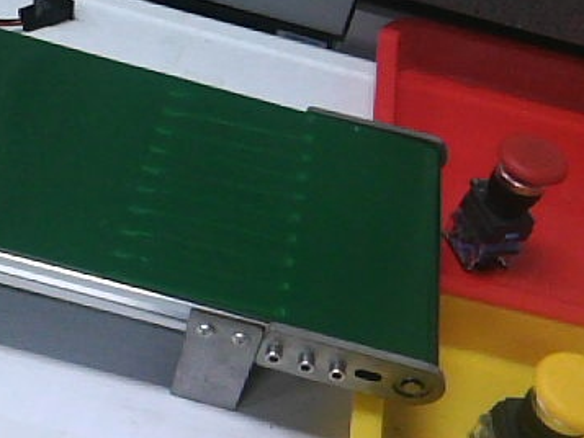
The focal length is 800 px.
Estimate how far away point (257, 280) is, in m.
0.358
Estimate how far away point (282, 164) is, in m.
0.406
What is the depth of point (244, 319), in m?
0.345
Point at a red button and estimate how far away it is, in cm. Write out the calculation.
Position in the image: (530, 159)
Endpoints: (500, 153), (566, 169)
Size in the image = sqrt((566 - 500)^2 + (169 - 153)^2) = 68 px
Real size ≈ 3.5 cm
Distance = focal length * real size / size in the image = 800 * 3.5 / 68 = 41.2 cm
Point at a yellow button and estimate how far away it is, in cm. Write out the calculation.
Position in the image: (578, 394)
Endpoints: (579, 355), (579, 433)
Size in the image = 433 - 355 = 78 px
Real size ≈ 3.5 cm
Distance = focal length * real size / size in the image = 800 * 3.5 / 78 = 35.9 cm
